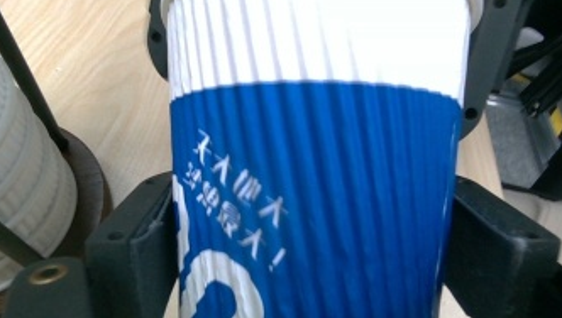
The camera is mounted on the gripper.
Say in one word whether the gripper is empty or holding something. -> Holding
How much distance separates the camera from the point at (61, 119)? Reply in plain English. -> Looks like 20.0 cm.
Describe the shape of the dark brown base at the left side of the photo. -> Round, like a disc
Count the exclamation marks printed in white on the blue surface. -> There is one exclamation mark.
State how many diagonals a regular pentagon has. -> A regular pentagon has five diagonals.
